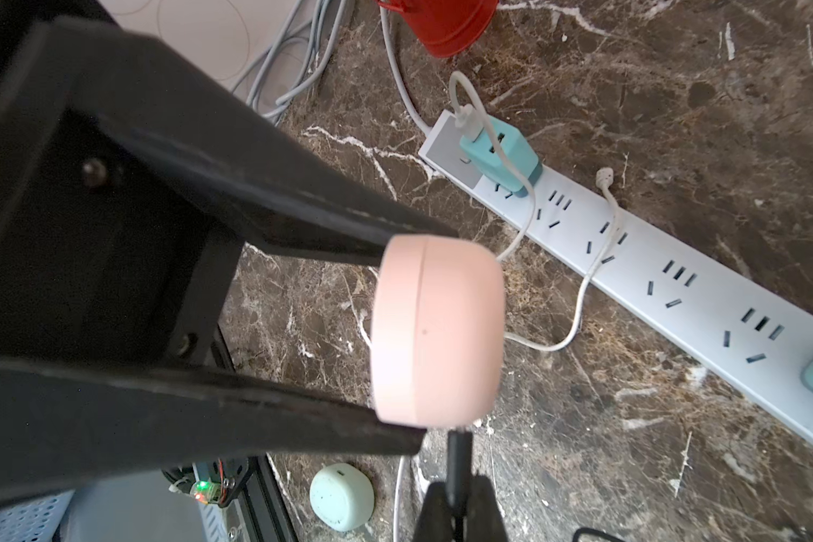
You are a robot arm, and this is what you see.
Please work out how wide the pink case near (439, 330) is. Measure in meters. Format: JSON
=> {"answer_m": 0.026}
